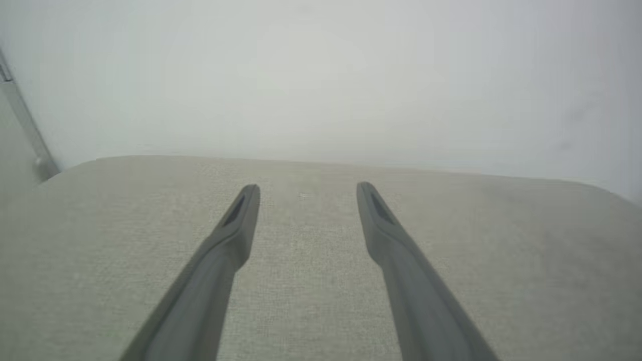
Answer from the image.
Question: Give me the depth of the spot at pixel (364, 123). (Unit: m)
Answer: 0.60m

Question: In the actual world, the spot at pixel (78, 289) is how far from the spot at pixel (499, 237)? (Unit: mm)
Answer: 459mm

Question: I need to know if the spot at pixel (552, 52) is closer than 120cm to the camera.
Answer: Yes

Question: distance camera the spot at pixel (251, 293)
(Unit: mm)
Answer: 222mm

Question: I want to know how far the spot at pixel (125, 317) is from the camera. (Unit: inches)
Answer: 8in

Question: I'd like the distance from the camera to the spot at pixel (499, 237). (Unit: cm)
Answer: 31cm

